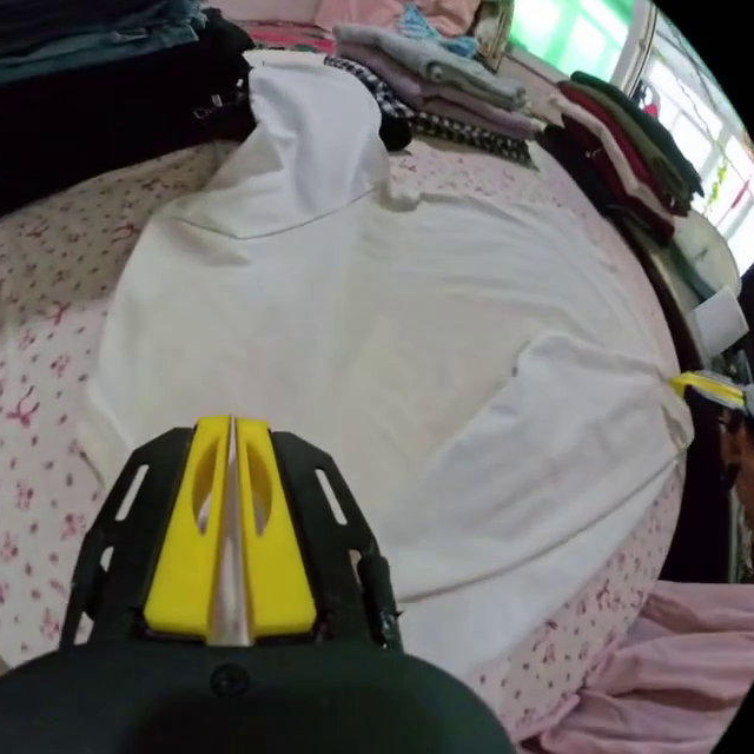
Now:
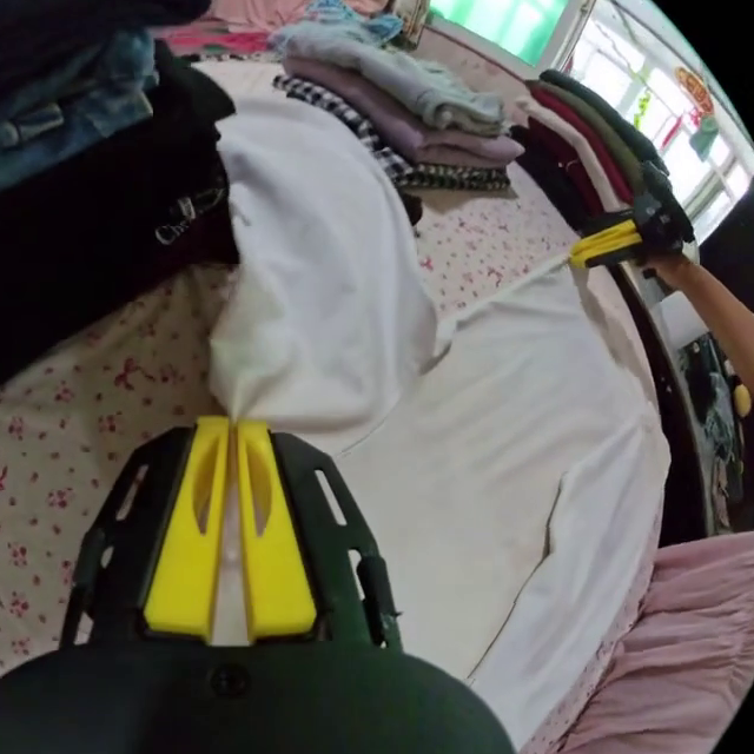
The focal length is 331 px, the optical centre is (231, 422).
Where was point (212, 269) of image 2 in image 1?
[229, 143]
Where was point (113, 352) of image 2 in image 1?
[148, 174]
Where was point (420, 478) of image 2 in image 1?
[358, 265]
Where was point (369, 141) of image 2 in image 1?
[382, 94]
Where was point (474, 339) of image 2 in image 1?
[441, 212]
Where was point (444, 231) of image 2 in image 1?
[438, 159]
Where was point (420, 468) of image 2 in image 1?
[360, 259]
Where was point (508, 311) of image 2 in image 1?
[487, 212]
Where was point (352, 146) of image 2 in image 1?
[354, 85]
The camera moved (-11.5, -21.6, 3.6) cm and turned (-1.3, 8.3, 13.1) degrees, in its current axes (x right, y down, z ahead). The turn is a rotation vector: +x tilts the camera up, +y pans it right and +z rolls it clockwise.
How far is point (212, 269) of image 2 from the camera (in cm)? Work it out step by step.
Same point in image 1: (229, 143)
Lens distortion: too large to triangulate
Depth by eye ≈ 29.6 cm
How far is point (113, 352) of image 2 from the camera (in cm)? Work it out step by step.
Same point in image 1: (148, 174)
Lens distortion: too large to triangulate
Depth by eye ≈ 26.8 cm
